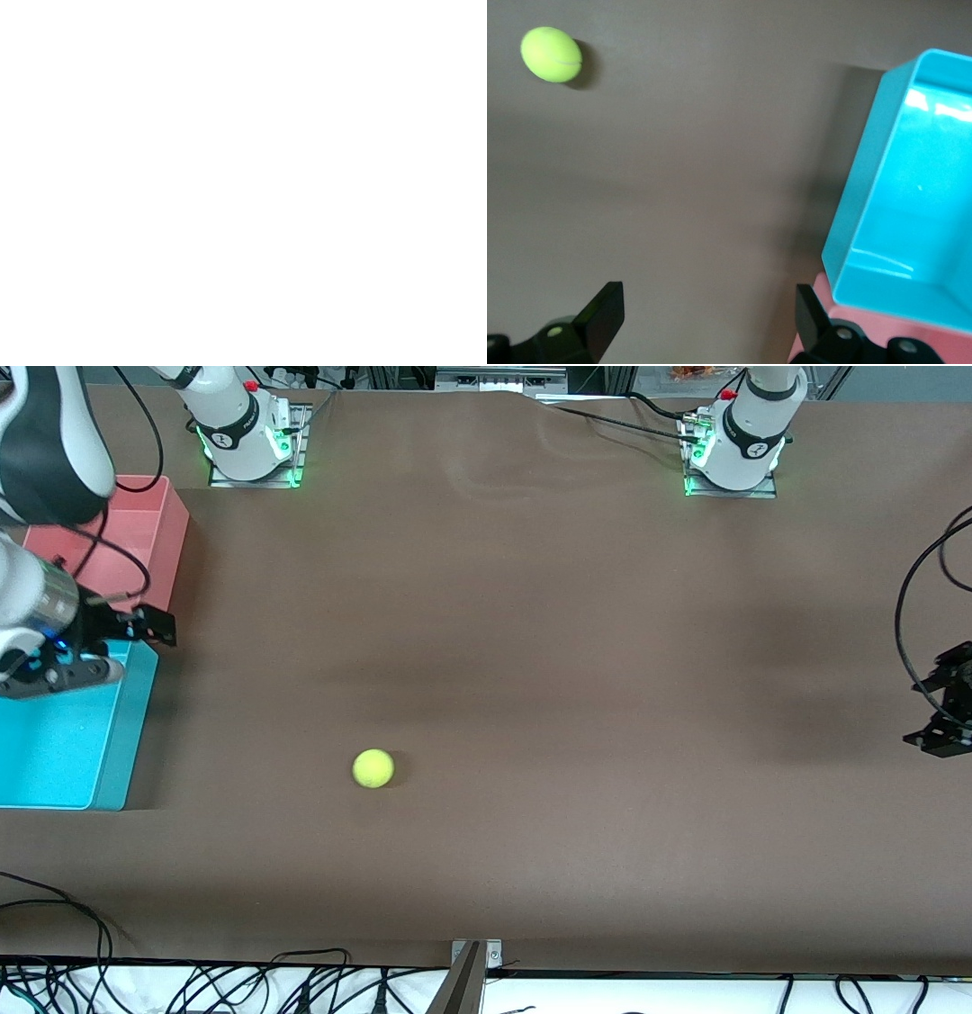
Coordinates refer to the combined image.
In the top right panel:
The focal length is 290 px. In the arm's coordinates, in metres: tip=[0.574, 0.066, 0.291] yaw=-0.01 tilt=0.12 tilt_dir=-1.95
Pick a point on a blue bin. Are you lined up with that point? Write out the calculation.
Blue bin: pixel (910, 213)
Going straight down, the gripper lands at: (730, 178)
Offset right in the picture ≈ 0.283 m
Offset up in the picture ≈ -0.059 m
Picture right, in the arm's axes = (cos(yaw), sin(yaw)) = (cos(-0.01), sin(-0.01)) = (1.000, -0.010)
Picture up, in the arm's axes = (-sin(yaw), cos(yaw)) = (0.010, 1.000)
Move = offset right × picture right + offset up × picture up = 0.283 × (1.000, -0.010) + (-0.059) × (0.010, 1.000) = (0.282, -0.062) m
Goal = tip + move = (0.574, 0.066) + (0.282, -0.062) = (0.856, 0.004) m
Length of the move = √(0.282² + (-0.062)²) = 0.289 m
Lined up (within 0.02 m)? 0.289 ≥ 0.02, so no
